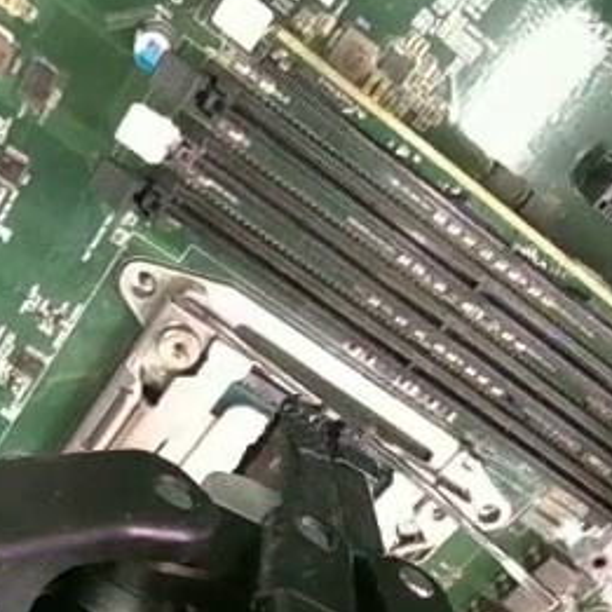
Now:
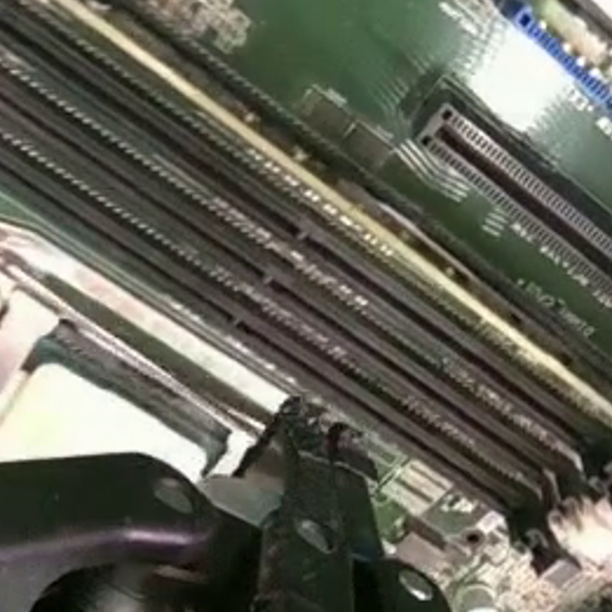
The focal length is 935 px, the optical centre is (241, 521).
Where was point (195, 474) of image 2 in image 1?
hidden
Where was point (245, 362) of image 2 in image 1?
[408, 402]
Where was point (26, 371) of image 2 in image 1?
[215, 414]
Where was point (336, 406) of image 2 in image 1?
[487, 442]
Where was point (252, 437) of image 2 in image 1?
[414, 470]
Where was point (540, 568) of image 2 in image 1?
out of view
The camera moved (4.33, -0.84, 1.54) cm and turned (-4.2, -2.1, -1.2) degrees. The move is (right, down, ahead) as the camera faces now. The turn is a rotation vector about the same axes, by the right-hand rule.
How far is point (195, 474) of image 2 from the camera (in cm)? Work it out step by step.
In image 1: hidden, so can't triangulate
Estimated depth ≈ 18.9 cm
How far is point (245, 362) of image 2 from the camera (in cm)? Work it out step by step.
In image 1: (408, 402)
Lens distortion: small
With the camera's turn undone = (408, 402) rotated by (4.2, 2.1, 1.2) degrees = (449, 334)
Parallax in x = 449 - 245 = 204 px
Pixels from centre = 449 - 241 = 208 px
Depth = (focal length · move right - pixels from centre · move ahead) / parallax = (935 · 4.33 - 208 · 1.54) / 204 = (4048.55 - 320.32) / 204 = 3728.23 / 204 = 18.3 cm
